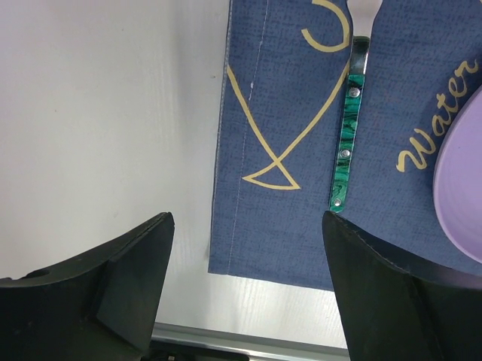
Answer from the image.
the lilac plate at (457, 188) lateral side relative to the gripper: right
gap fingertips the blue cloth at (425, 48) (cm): 16
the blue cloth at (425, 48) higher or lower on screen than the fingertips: higher
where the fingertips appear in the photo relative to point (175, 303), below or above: above
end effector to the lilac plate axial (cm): 6
